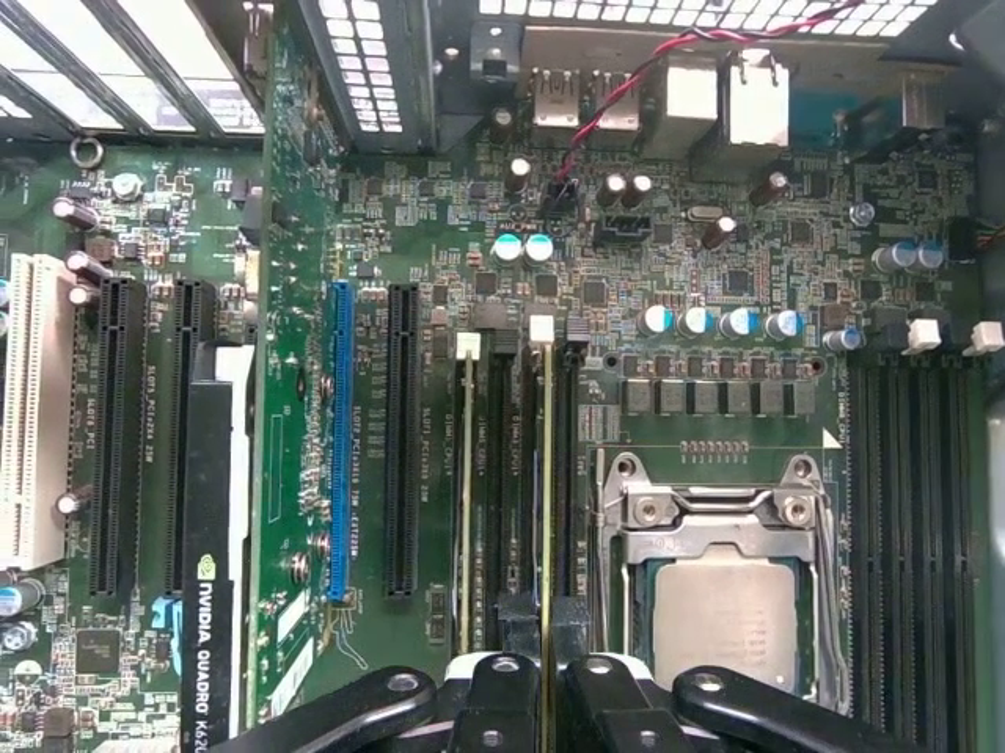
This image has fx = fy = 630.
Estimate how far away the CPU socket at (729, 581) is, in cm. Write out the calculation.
Real size: about 7.3 cm
Edges: (598, 580), (835, 582)
Size in pixels = sqrt((835 - 598)^2 + (582 - 580)^2) = 237 px
Depth = focal length * real size / size in pixels = 630 * 7.3 / 237 = 19.4 cm
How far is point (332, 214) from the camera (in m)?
0.169
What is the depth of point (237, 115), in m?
0.173
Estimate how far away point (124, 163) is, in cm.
18.5
